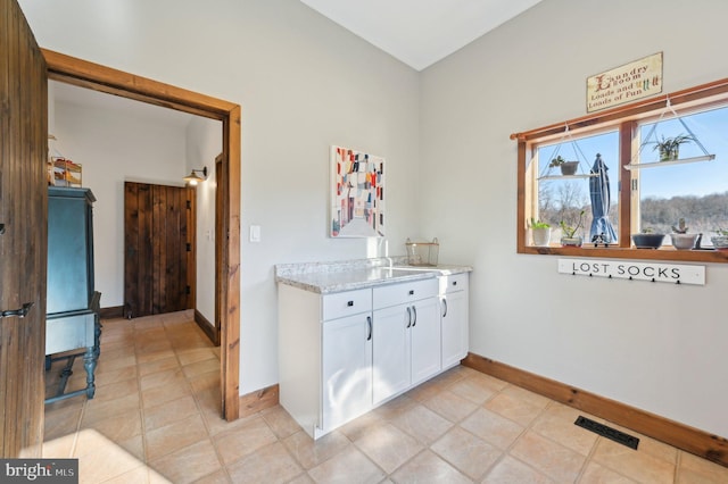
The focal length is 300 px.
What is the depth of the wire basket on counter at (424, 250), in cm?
292.6
